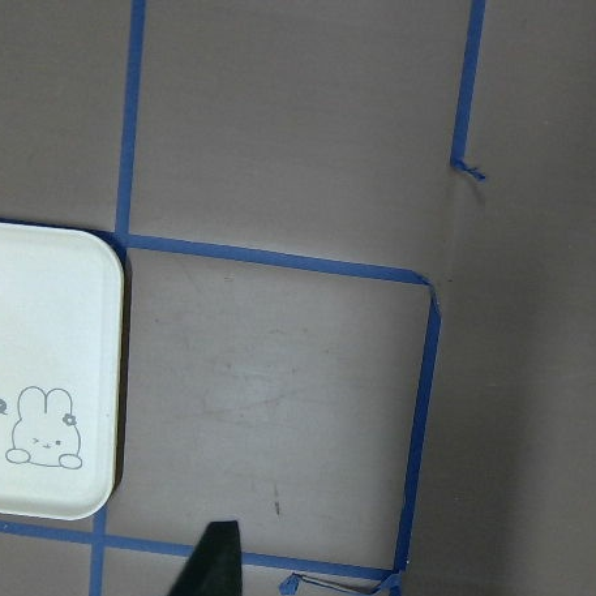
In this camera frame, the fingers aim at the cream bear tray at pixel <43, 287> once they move up.
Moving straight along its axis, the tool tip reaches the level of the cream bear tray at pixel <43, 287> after 304 millimetres.
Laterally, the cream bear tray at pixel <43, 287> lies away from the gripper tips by 271 millimetres to the left.
